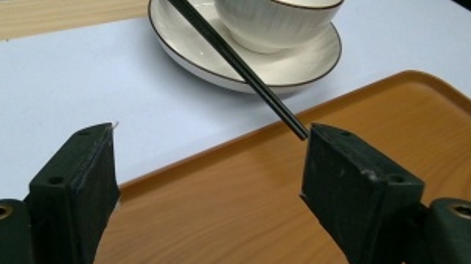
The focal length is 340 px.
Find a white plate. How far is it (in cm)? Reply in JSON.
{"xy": [289, 67], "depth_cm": 31.7}
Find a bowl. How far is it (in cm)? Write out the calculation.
Position in the image: (275, 13)
Endpoints: (216, 6), (339, 6)
Size in pixels = 339 − 216 = 123 px
Actual size ≈ 9.9 cm
Depth = focal length × actual size / size in pixels = 340 × 9.9 / 123 = 27.4 cm
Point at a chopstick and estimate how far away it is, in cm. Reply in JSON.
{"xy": [257, 84], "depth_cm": 25.2}
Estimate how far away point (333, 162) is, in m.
0.092
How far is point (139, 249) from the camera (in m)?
0.191
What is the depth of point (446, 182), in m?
0.263
